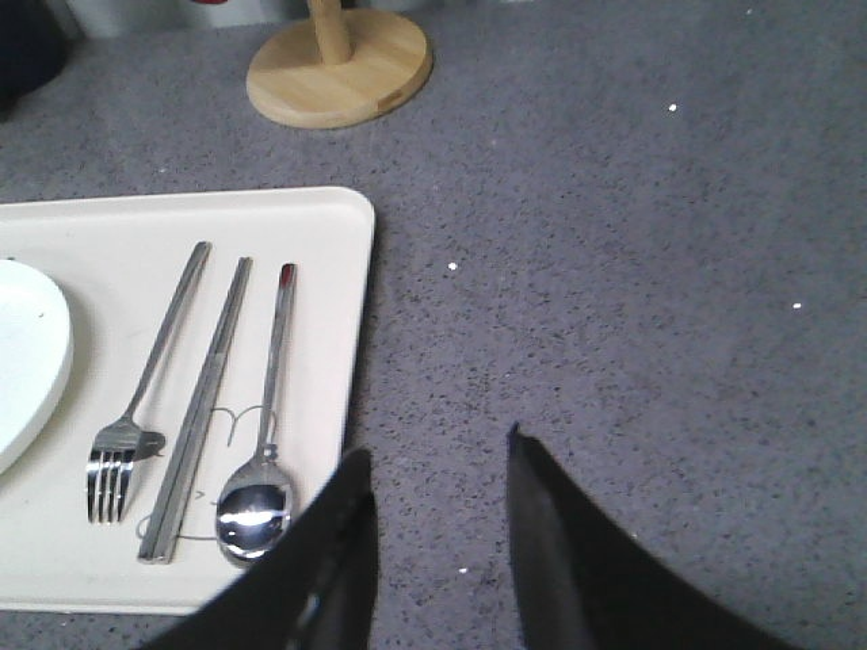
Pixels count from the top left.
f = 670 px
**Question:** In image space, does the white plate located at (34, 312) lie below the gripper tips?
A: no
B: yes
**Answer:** A

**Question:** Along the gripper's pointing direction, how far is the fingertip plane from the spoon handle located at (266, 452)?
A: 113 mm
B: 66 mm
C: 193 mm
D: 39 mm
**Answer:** C

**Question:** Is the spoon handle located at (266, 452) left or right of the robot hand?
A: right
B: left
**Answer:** B

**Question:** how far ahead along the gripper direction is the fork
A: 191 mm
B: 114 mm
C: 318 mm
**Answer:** A

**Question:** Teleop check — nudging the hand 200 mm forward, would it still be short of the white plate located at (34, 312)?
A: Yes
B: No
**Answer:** A

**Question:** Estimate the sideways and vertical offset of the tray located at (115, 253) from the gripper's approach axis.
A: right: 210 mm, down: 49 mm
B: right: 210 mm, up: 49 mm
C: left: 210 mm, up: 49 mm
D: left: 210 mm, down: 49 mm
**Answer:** D

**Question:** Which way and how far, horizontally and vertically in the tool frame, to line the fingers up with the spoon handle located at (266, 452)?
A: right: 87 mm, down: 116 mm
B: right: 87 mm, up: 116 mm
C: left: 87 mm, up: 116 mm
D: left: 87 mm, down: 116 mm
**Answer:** D

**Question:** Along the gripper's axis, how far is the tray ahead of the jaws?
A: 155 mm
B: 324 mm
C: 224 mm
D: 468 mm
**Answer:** B

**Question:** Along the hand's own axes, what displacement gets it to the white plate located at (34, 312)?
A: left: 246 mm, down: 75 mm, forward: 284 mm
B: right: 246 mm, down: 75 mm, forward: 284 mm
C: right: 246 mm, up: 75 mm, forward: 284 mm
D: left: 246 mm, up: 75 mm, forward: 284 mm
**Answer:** A

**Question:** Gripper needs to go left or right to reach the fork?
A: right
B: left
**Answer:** B

